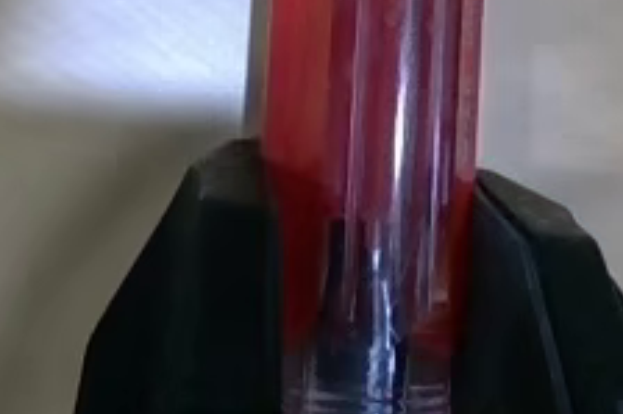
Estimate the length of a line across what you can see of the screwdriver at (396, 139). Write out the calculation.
Actual size ≈ 2.3 cm
Edge pixels: (255, 133), (477, 144)
Size in pixels = √((477 − 255)² + (144 − 133)²) = 222 px
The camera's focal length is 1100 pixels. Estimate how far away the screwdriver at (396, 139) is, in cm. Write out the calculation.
Distance from the camera = focal length × actual size / size in pixels = 1100 × 2.3 / 222 = 11.4 cm
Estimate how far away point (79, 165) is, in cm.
12.7
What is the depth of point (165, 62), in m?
0.128
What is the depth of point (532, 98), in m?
0.131
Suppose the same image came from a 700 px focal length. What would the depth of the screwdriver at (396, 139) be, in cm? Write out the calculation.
Distance from the camera = focal length × actual size / size in pixels = 700 × 2.3 / 222 = 7.3 cm
